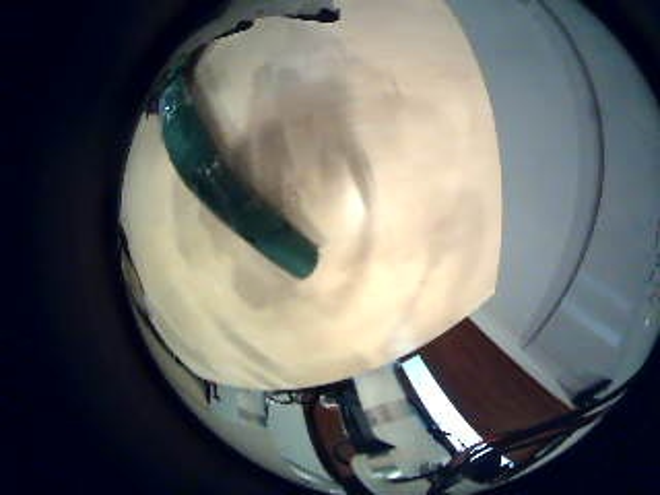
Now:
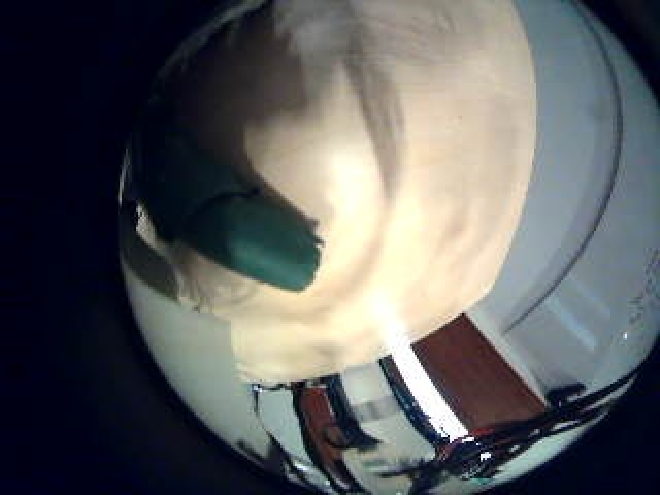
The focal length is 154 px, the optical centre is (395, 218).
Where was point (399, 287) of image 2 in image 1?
[398, 274]
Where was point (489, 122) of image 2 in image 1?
[445, 155]
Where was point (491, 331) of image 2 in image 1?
[509, 343]
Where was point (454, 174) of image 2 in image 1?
[424, 192]
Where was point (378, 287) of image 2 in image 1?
[382, 272]
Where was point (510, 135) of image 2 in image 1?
[466, 159]
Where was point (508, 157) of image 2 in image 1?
[468, 175]
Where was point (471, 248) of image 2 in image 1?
[453, 246]
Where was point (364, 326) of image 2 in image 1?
[374, 313]
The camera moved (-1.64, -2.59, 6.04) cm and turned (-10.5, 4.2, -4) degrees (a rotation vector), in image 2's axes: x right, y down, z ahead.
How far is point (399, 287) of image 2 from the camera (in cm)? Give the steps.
In image 1: (398, 274)
Lens distortion: small
Without the rotation = (398, 274) rotated by (10.5, -4.2, 4) degrees = (384, 243)
Shift in y = 243 - 287 = -44 px
Pixels from centre = 243 - 218 = 25 px
Depth = (focal length · move down - pixels from centre · move ahead) / shift = (154 · (-2.59) - 25 · 6.04) / (-44) = (-398.86 - 151) / (-44) = -549.86 / (-44) = 12.5 cm
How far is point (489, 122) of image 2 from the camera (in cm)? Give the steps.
In image 1: (445, 155)
Lens distortion: too large to triangulate
Estimated depth ≈ 8.4 cm
